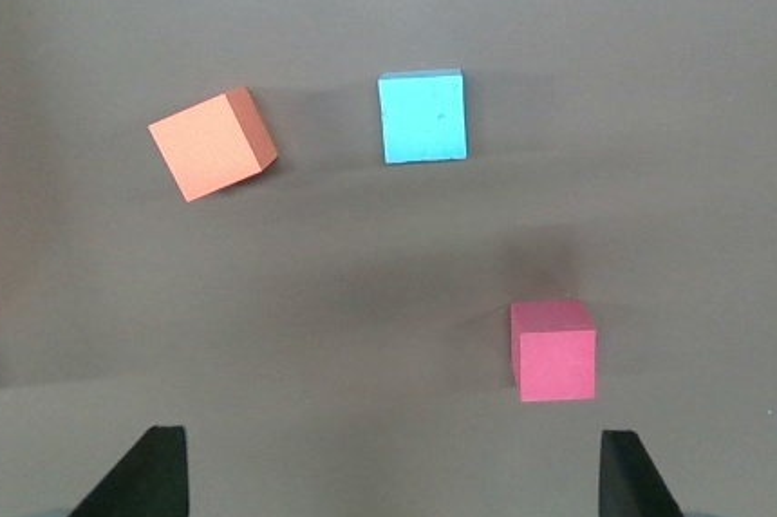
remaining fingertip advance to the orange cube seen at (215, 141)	33.1 cm.
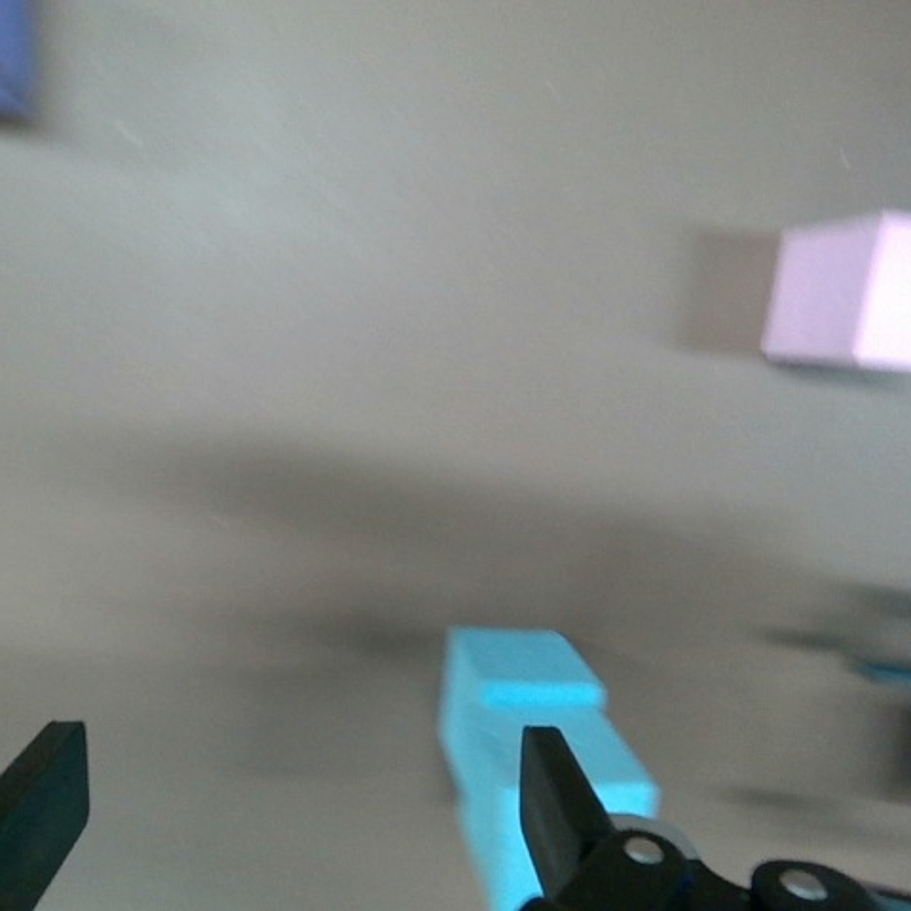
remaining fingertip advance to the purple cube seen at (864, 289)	14.5 cm.
